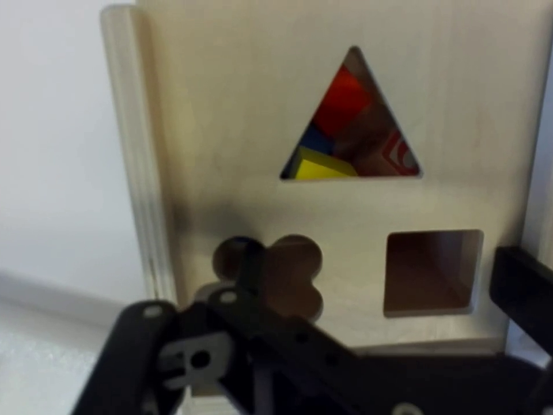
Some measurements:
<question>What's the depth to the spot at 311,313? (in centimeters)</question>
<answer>14.9 centimeters.</answer>
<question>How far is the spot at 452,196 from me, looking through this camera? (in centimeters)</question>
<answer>14.2 centimeters.</answer>
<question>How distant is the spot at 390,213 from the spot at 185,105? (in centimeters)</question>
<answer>7.6 centimeters.</answer>
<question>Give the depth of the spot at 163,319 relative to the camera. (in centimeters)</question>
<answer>10.6 centimeters.</answer>
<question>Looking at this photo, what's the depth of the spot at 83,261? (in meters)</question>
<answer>0.286 meters.</answer>
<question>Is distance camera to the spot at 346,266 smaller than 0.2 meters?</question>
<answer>Yes.</answer>
